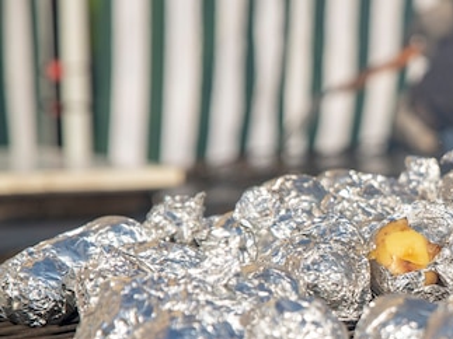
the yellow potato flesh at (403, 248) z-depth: 4 feet
